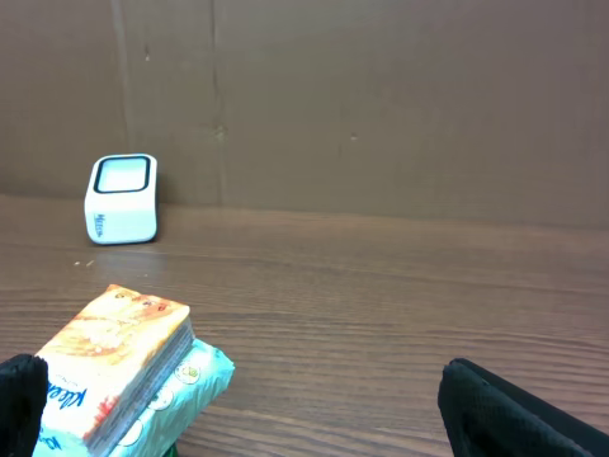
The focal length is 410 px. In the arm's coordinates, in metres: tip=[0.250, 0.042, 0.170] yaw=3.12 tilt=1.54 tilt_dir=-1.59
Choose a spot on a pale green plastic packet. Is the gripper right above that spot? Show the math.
Pale green plastic packet: at (196, 382)
Spot straight below the gripper: below the picture
Offset right in the picture ≈ -0.025 m
Offset up in the picture ≈ 0.073 m
Picture right, in the arm's axes = (cos(yaw), sin(yaw)) = (cos(3.12), sin(3.12)) = (-1.000, 0.022)
Picture up, in the arm's axes = (-sin(yaw), cos(yaw)) = (-0.022, -1.000)
Move = offset right × picture right + offset up × picture up = -0.025 × (-1.000, 0.022) + 0.073 × (-0.022, -1.000) = (0.023, -0.074) m
New position = tip + move = (0.250, 0.042) + (0.023, -0.074) = (0.273, -0.032) m
Length of the move = √(0.023² + (-0.074)²) = 0.077 m
Lined up (within 0.02 m)? 0.077 ≥ 0.02, so no
